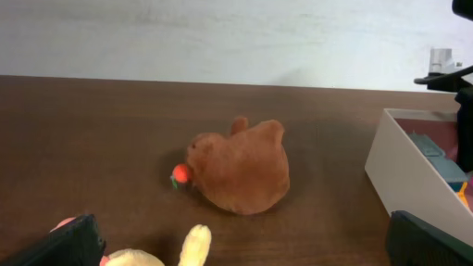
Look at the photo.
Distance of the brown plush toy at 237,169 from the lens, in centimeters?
I'd say 29.7 cm.

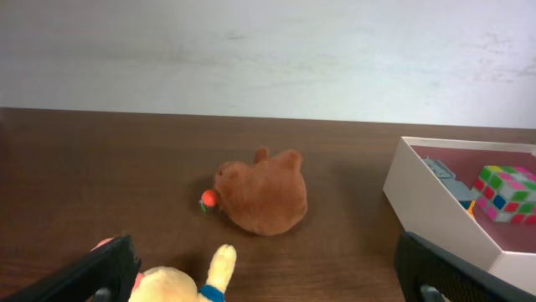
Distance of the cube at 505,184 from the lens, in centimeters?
I'd say 34.9 cm.

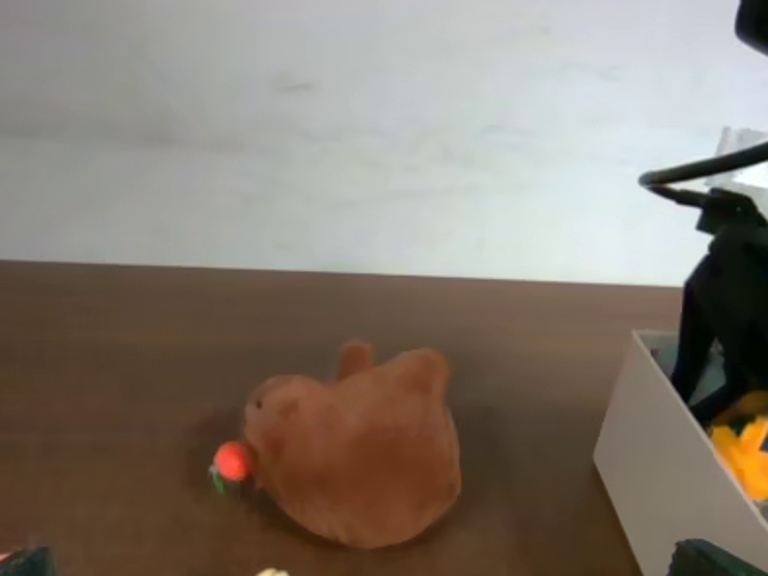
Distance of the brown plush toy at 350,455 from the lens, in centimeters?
I'd say 29.7 cm.

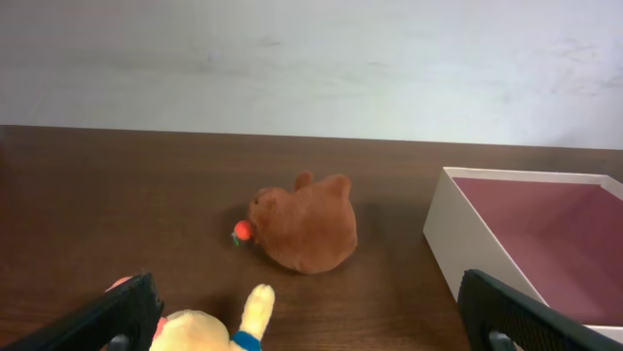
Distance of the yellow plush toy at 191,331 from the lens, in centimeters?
I'd say 19.7 cm.

